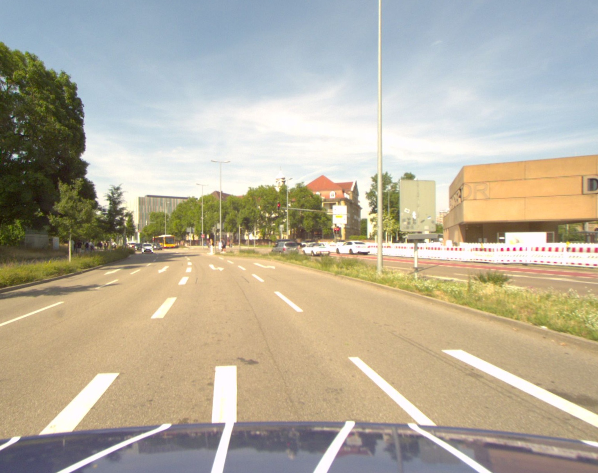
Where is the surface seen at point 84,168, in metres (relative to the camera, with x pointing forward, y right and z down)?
(27.77, -18.65, -5.89)

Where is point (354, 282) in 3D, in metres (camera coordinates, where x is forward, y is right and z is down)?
(13.01, 1.73, 1.60)

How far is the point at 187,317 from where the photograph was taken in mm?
7560

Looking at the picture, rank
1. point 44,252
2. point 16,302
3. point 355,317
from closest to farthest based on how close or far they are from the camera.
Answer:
point 355,317, point 16,302, point 44,252

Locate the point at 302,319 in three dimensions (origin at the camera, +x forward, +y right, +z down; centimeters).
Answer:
(747, -3, 172)

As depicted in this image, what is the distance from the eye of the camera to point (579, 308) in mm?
8779

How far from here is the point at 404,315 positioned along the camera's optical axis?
26.2ft

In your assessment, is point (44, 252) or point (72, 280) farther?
point (44, 252)

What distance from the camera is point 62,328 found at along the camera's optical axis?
637cm

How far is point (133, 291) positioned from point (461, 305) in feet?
32.1

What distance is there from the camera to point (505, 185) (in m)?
32.3

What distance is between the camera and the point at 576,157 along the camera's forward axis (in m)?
31.2

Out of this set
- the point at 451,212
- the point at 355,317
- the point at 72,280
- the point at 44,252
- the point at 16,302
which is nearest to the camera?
the point at 355,317

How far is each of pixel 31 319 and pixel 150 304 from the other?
2.89m

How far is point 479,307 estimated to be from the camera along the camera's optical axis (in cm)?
856

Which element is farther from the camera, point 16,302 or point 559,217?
point 559,217

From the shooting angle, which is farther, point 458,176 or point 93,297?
point 458,176

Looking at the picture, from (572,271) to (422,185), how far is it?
40.6ft

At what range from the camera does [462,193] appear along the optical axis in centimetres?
3624

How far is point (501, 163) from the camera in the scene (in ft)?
106

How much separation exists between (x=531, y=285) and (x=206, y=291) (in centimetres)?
1124

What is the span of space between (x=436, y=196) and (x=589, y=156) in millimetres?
25228

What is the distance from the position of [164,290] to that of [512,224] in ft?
108
